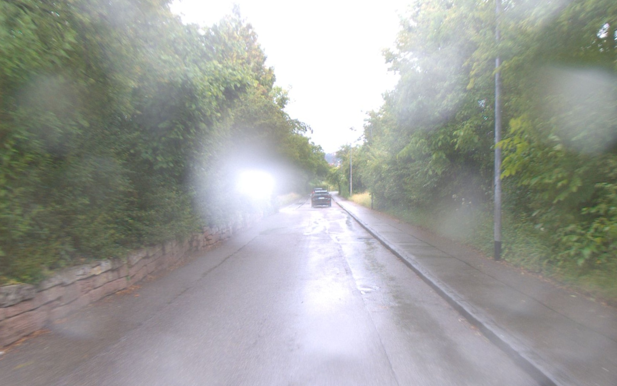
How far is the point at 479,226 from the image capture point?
14.9 metres

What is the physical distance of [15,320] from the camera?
22.0ft

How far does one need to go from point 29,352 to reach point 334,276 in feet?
20.8

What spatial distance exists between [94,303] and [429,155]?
12508 millimetres

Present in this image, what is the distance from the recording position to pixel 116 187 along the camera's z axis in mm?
10230

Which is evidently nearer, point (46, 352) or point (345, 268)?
point (46, 352)

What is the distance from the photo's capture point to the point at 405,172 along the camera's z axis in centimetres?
2659

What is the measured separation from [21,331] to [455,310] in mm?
5182

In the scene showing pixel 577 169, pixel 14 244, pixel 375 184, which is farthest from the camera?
pixel 375 184

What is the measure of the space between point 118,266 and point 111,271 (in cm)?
25

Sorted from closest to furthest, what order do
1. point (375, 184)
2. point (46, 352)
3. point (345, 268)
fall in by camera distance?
point (46, 352), point (345, 268), point (375, 184)

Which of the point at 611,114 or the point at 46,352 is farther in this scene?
the point at 611,114

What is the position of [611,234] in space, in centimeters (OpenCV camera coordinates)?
(393, 51, 814)

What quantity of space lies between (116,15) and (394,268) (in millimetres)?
7596

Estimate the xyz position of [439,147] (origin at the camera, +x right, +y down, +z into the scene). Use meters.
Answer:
(3.50, -1.16, 16.98)

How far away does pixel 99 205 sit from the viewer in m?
9.65

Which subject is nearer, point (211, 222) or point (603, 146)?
point (603, 146)

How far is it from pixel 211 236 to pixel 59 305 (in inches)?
376

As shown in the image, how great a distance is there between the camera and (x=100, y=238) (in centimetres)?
948

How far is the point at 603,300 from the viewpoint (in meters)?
7.90

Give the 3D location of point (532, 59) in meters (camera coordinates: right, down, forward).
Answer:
(3.48, -1.98, 9.80)

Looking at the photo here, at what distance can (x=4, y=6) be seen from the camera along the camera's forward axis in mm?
6387

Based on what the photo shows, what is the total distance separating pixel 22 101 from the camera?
692 cm
